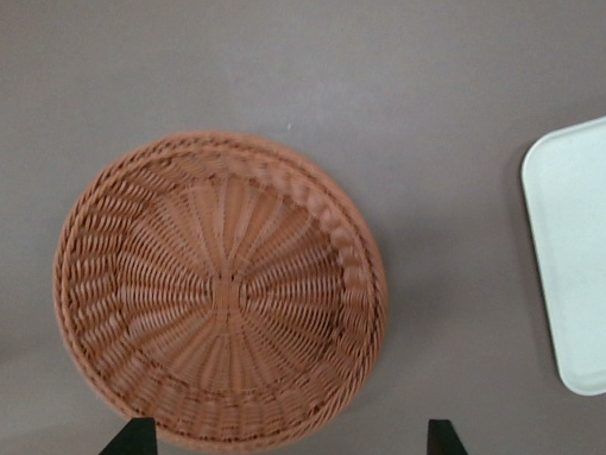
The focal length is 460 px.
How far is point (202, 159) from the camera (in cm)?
38.6
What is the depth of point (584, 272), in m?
0.45
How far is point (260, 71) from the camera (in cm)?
40.7
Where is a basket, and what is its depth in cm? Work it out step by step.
Location: (222, 290)
Endpoints: (101, 173), (339, 410)
Apparent size = √((339 − 101)² + (410 − 173)²) = 336 px
True size ≈ 28.9 cm
Depth = focal length × true size ÷ apparent size = 460 × 28.9 ÷ 336 = 39.6 cm
